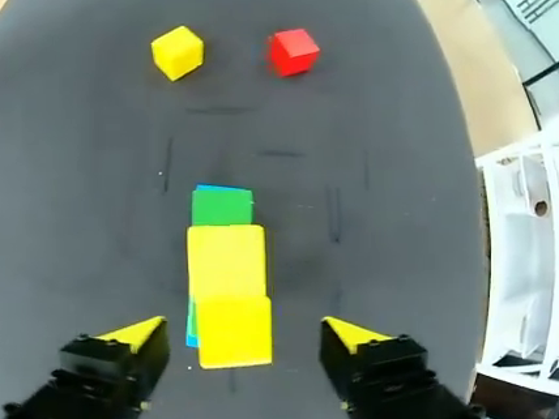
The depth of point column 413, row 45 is 11 inches.
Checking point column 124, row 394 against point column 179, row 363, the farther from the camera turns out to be point column 179, row 363.
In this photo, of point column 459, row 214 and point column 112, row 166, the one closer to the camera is point column 112, row 166.
